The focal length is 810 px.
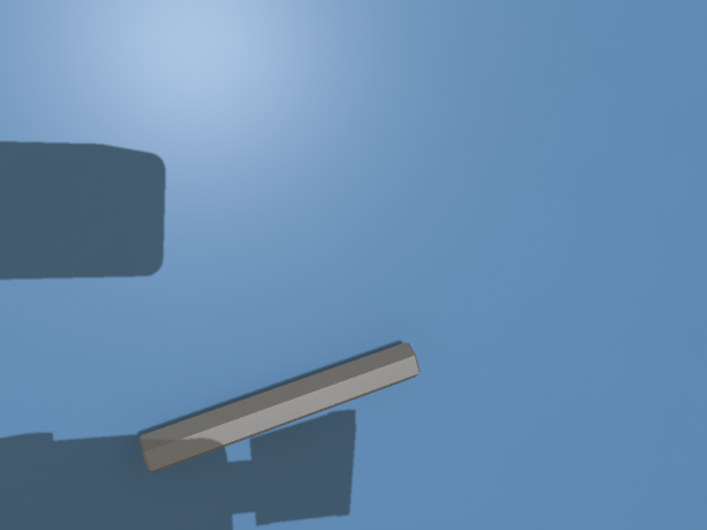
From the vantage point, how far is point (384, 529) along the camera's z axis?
0.667 feet

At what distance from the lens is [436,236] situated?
19.4 centimetres

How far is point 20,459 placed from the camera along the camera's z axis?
176 mm

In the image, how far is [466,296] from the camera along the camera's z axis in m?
0.20

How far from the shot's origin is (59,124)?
0.17 meters

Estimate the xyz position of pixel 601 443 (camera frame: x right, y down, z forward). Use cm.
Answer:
(6.8, 4.9, 21.8)

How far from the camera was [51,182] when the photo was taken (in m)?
0.17

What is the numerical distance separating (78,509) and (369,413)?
0.07 meters

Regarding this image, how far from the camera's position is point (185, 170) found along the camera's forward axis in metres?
0.17

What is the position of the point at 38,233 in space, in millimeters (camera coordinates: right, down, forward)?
(-64, -6, 169)

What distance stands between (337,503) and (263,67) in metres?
0.10

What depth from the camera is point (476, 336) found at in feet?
0.66

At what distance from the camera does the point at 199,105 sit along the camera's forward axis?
17.4 cm

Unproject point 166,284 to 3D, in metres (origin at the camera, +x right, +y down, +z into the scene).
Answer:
(-0.040, 0.004, 0.178)
